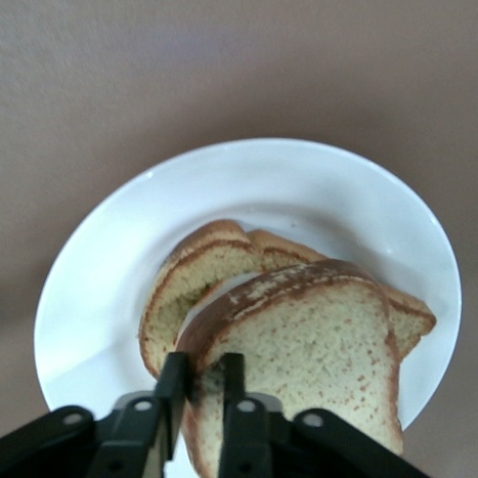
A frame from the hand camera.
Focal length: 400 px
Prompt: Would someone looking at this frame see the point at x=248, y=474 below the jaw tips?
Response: yes

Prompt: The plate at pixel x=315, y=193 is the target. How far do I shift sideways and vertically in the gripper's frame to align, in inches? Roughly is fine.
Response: 2 in right, 3 in up

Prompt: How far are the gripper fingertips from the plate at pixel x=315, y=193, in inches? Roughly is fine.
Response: roughly 4 in

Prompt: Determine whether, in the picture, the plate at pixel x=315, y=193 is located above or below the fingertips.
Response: above

